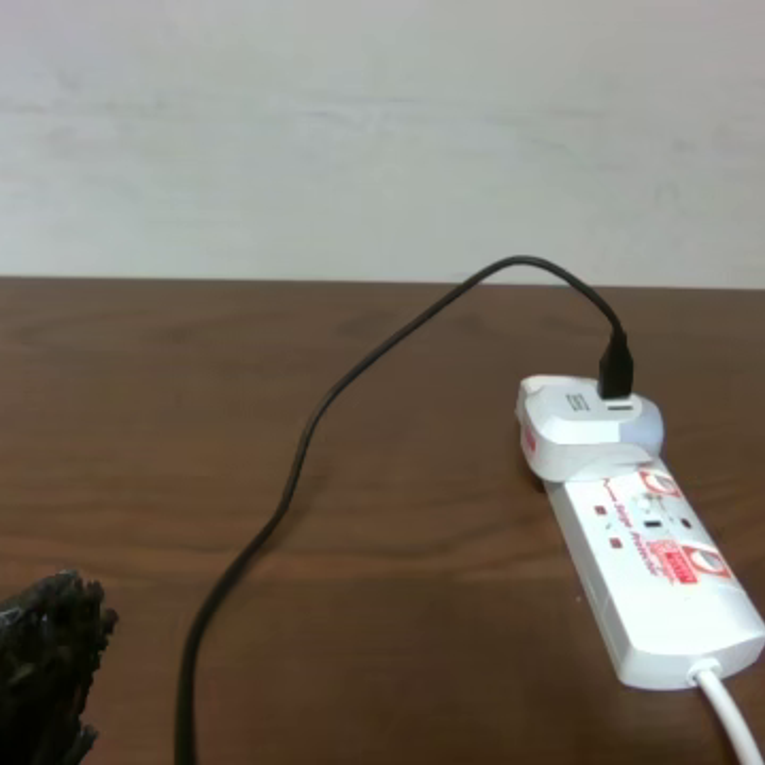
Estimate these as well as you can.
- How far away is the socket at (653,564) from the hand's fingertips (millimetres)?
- 231 mm
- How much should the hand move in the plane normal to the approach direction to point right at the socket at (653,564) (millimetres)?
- 99 mm right, 126 mm down
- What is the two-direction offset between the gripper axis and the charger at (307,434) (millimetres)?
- 68 mm left, 122 mm down
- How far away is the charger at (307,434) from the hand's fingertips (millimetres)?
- 308 mm
